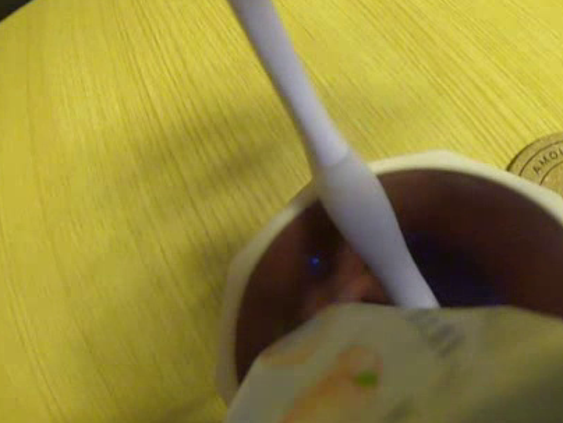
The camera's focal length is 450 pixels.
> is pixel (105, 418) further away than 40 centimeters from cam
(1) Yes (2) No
(2)
